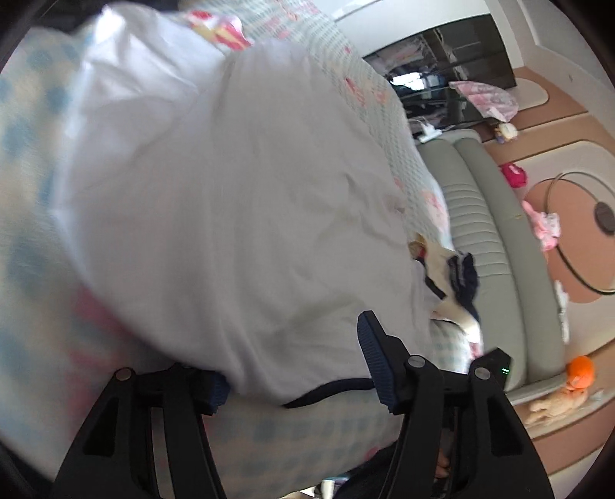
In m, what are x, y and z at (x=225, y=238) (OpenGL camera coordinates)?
(-0.038, 0.008, -0.113)

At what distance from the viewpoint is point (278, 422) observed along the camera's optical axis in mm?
107

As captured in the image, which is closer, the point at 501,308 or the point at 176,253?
the point at 176,253

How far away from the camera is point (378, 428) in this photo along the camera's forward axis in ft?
0.618

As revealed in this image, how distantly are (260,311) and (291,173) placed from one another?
112mm

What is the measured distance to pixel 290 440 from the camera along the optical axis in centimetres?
10.9

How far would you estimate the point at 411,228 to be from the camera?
56.5 centimetres

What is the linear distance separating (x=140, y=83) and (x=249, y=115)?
0.093 m

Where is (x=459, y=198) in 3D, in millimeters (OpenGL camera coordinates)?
(784, 281, -967)

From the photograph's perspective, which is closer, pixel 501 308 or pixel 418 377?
pixel 418 377

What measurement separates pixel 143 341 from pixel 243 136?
0.458 feet

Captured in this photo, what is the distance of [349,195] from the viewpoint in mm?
254

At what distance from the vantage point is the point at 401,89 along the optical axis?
160.5cm

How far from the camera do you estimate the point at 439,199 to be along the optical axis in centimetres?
82.5

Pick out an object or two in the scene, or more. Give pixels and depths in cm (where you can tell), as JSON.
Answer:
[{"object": "blue-checked blanket", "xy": [26, 214]}, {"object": "grey padded headboard", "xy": [484, 238], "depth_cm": 81.4}]

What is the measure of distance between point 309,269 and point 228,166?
85 mm

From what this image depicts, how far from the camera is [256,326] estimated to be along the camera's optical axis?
114 millimetres

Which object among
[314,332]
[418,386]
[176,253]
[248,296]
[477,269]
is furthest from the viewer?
[477,269]
